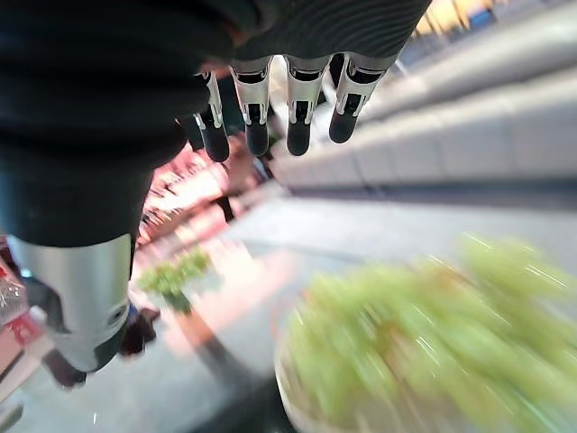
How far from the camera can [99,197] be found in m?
0.066

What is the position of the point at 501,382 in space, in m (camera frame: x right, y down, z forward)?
(0.130, 0.086, 0.163)

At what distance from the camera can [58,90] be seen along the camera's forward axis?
51 mm

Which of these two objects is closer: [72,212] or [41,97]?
[41,97]

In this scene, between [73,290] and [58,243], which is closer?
[58,243]

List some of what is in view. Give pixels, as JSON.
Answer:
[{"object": "plate", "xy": [310, 414]}, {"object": "grapes", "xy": [424, 334]}]

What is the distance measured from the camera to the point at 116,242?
95mm

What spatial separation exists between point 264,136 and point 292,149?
0.020 meters

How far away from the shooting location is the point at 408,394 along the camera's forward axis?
7.23 inches

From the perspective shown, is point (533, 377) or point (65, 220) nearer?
point (65, 220)

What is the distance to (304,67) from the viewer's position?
131 millimetres

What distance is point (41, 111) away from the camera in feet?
0.164

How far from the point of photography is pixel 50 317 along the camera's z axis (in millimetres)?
120

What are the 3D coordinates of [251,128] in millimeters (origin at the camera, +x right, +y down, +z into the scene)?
(-16, -65, 178)

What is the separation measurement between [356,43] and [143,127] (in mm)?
58

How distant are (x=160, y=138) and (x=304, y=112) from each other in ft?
0.408

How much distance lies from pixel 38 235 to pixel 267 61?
0.121 meters

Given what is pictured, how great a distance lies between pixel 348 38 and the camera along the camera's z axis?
0.246ft
